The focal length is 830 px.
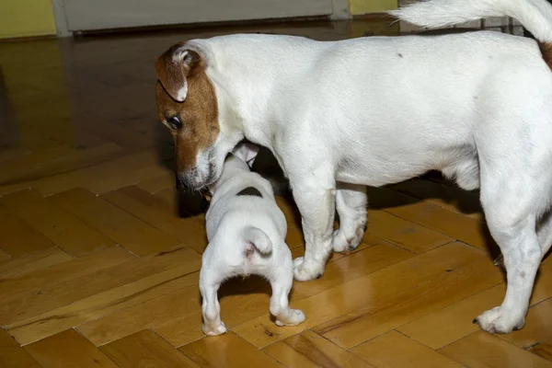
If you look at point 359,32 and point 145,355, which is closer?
point 145,355

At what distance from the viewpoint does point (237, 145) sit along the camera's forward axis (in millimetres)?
2740

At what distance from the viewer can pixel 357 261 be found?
8.79 ft

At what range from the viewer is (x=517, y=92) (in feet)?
6.68

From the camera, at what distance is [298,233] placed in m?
2.92

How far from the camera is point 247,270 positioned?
2.19 metres

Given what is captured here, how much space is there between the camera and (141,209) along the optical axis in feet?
10.5

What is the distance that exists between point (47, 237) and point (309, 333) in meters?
1.19

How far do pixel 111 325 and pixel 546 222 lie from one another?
1282 mm

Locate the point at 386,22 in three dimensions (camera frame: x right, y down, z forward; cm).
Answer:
(78, -114, 585)

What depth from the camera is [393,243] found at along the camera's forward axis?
2.79 m

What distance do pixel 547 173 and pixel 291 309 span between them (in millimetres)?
784

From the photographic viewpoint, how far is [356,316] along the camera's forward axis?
2.35 m

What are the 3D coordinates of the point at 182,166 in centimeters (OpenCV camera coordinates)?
(-29, -5, 259)

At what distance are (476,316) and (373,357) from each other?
34 centimetres

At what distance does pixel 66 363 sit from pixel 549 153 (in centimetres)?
137

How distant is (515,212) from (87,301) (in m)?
1.30

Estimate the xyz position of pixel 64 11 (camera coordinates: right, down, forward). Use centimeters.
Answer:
(-161, -131, 630)

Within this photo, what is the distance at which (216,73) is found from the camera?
250 centimetres

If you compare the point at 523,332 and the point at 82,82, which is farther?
the point at 82,82

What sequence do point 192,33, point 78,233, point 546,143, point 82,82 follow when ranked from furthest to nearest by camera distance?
1. point 192,33
2. point 82,82
3. point 78,233
4. point 546,143

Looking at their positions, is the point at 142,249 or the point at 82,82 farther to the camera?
the point at 82,82

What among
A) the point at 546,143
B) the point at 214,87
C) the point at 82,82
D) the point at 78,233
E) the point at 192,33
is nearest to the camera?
the point at 546,143
